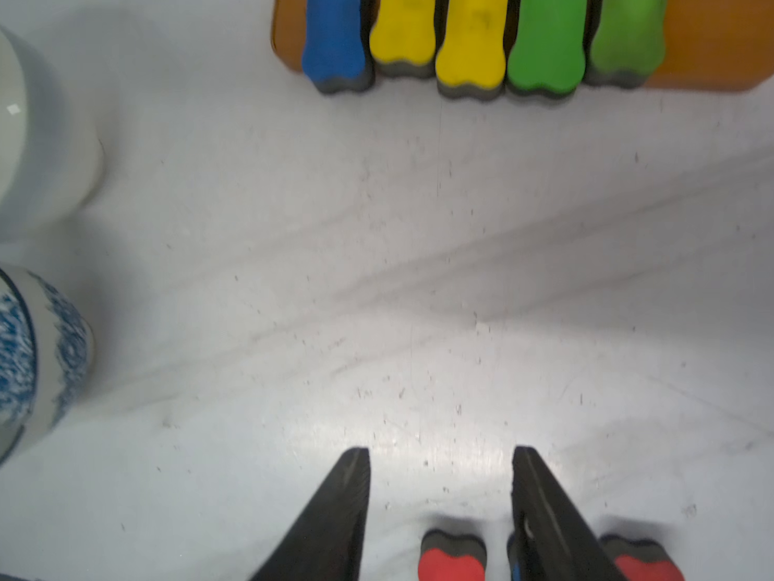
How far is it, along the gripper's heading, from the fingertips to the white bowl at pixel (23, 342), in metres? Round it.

Around 0.08 metres forward.

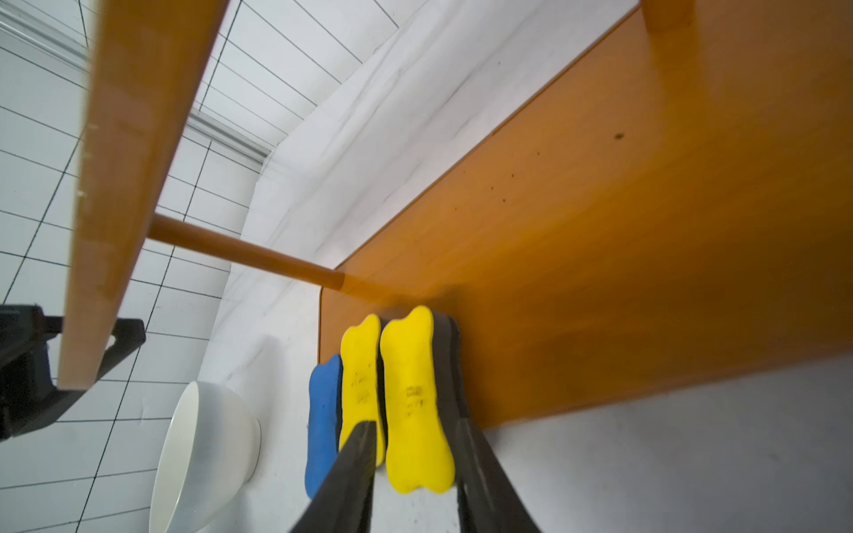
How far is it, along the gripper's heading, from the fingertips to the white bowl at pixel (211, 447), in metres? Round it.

Around 0.09 metres forward.

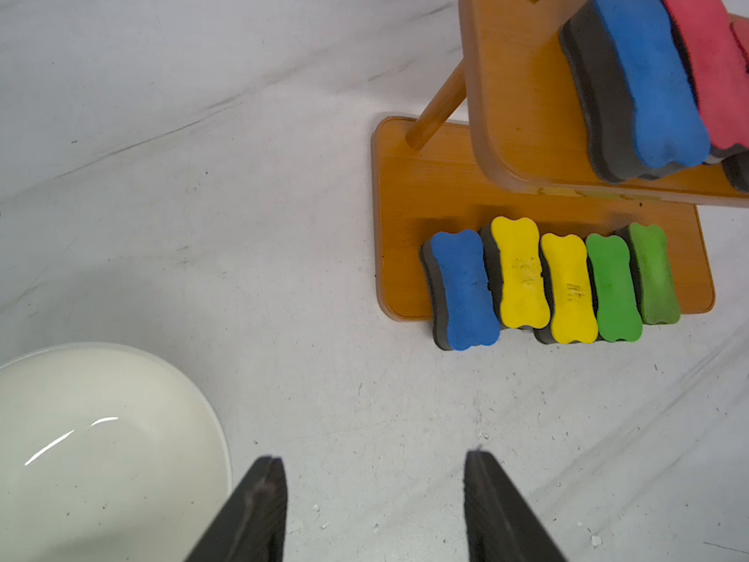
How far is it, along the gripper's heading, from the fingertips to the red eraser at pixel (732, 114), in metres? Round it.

Around 0.11 metres forward.

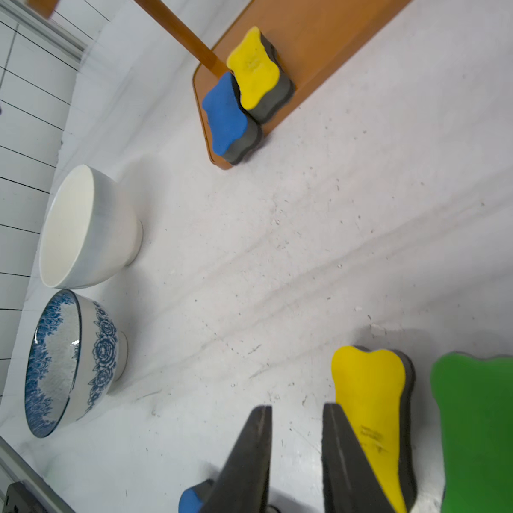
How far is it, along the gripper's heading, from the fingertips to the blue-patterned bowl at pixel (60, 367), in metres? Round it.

Around 0.16 metres forward.

